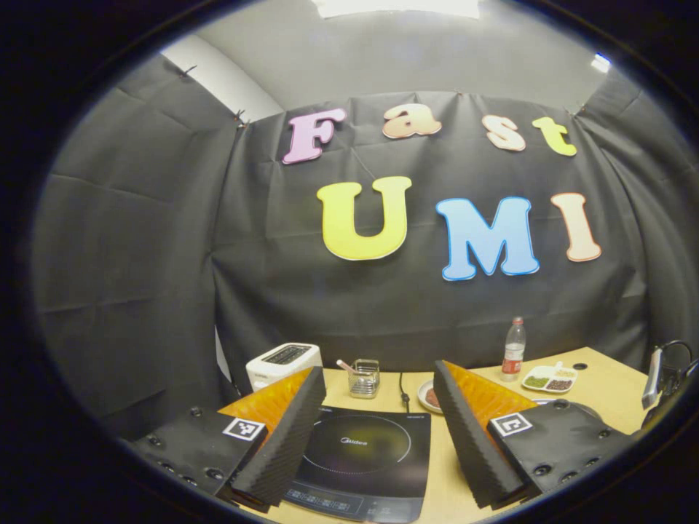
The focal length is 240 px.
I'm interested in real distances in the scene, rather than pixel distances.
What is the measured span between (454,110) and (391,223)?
80.9cm

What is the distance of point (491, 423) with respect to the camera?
55 millimetres

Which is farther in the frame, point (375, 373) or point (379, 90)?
point (379, 90)

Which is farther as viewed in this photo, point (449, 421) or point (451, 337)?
point (451, 337)

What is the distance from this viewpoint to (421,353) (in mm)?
745

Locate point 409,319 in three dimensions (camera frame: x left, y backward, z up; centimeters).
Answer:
(-20.8, -77.1, -22.7)

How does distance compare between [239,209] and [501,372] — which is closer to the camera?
[501,372]

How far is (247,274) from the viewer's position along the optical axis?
91.8 cm

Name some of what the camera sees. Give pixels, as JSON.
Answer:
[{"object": "cooktop", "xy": [361, 450]}]

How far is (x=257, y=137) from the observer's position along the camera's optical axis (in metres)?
1.10

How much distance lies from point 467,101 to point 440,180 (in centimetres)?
68.5

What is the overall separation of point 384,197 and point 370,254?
250 mm

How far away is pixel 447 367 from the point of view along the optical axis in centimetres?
12.6

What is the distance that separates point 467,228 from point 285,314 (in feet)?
2.56

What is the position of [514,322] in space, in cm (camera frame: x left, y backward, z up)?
(-48.6, -54.3, -20.6)

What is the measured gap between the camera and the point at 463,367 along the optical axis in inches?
27.17

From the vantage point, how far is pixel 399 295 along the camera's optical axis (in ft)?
2.59

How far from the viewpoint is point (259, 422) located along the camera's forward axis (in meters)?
0.07
